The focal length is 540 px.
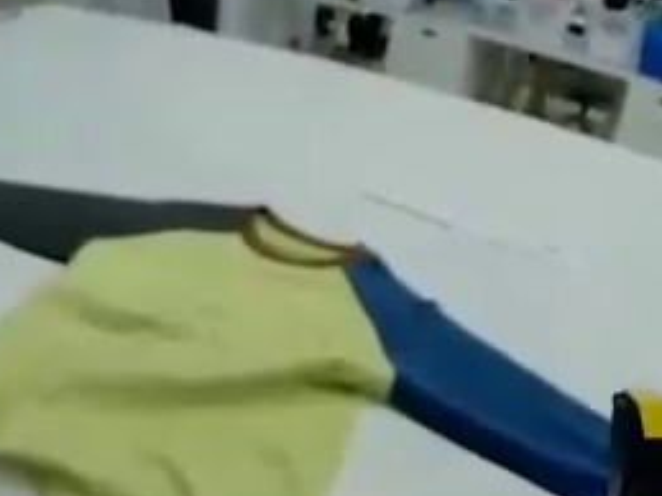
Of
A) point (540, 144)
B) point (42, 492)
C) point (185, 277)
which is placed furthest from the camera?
point (540, 144)

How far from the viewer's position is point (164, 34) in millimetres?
1399

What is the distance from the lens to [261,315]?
464mm

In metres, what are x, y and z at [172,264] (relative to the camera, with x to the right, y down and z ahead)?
(-0.149, 0.018, 0.500)

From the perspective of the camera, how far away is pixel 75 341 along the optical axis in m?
0.390

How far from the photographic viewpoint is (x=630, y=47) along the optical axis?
6.939 feet

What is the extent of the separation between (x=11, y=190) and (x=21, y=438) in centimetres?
38.2

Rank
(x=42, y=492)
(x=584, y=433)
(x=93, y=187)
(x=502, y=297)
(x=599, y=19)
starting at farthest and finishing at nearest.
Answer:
(x=599, y=19), (x=93, y=187), (x=502, y=297), (x=584, y=433), (x=42, y=492)

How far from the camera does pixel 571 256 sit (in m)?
0.629

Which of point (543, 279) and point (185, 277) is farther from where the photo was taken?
point (543, 279)

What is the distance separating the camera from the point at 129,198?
0.597m

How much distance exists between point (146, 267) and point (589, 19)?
7.834 ft

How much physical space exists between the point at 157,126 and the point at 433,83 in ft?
6.472

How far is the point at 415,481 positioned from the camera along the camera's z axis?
341mm

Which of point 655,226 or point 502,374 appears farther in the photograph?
point 655,226

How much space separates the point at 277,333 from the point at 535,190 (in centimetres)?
51.6

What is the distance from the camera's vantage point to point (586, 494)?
329 mm

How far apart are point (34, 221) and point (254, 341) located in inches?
11.39

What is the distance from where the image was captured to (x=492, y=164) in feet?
2.796

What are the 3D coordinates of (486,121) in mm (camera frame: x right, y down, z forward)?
(323, -252, 1061)

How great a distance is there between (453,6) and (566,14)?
0.855 metres

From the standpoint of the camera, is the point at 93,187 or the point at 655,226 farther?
the point at 655,226

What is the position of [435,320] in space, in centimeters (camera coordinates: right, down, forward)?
(9.6, 6.8, 48.9)
